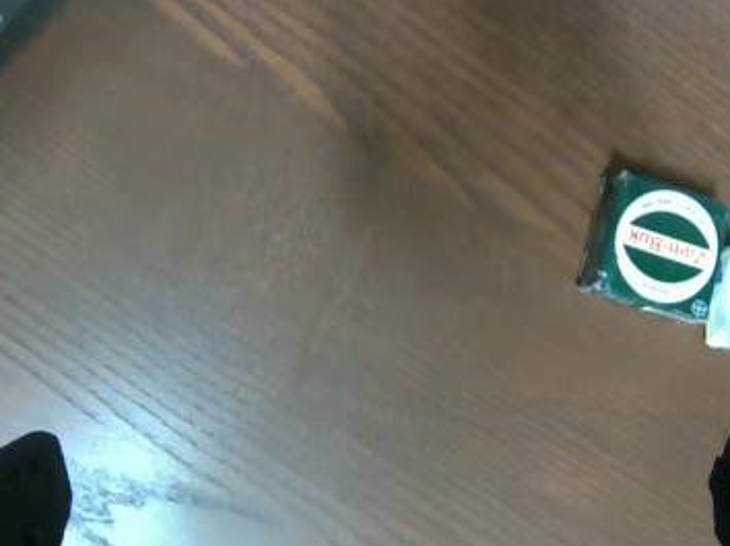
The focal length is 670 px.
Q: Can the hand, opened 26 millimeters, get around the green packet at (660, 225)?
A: no
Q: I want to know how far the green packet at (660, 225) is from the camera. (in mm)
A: 332 millimeters
